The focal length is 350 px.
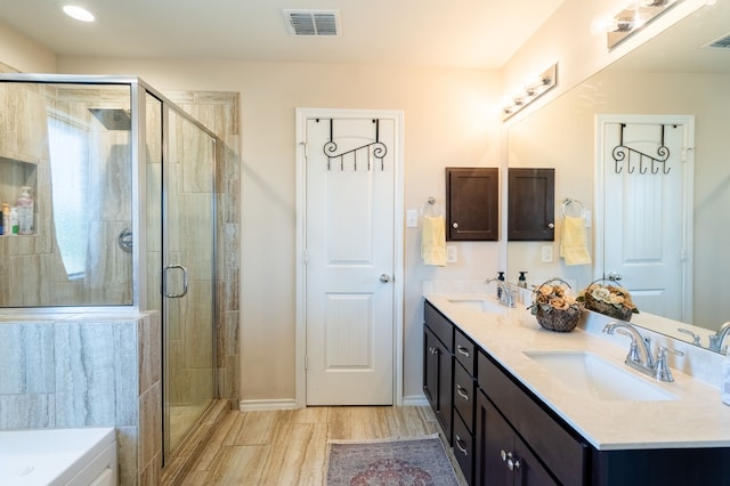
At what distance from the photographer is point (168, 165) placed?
2.05 m

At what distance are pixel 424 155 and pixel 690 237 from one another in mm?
1671

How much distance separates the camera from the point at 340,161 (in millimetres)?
2564

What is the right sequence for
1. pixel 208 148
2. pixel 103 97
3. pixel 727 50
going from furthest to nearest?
1. pixel 208 148
2. pixel 103 97
3. pixel 727 50

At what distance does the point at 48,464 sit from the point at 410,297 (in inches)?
81.6

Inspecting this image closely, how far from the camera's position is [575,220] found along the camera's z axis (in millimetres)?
1823

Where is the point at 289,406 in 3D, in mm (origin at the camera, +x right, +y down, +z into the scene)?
(-568, 1227, 2588)

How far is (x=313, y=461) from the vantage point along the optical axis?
2.02 metres

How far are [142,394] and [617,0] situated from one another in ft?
9.04

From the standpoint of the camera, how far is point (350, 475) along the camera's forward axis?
1.89 meters

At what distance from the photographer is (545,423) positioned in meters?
1.03

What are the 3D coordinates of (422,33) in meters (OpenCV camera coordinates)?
(0.36, -1.31, 2.16)

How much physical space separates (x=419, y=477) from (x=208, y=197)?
2220 mm

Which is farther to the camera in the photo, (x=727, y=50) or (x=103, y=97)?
(x=103, y=97)

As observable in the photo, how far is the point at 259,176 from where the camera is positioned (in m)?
2.55

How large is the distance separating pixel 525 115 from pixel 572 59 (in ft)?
1.62

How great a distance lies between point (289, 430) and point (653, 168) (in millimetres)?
2471

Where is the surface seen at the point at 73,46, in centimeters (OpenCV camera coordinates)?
(-199, -134, 235)

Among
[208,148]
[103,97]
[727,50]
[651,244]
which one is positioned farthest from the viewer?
[208,148]

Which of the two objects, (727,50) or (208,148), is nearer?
(727,50)

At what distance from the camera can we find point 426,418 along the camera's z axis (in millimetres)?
2461

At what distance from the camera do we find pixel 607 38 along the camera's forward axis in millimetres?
1563

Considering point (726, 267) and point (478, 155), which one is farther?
point (478, 155)
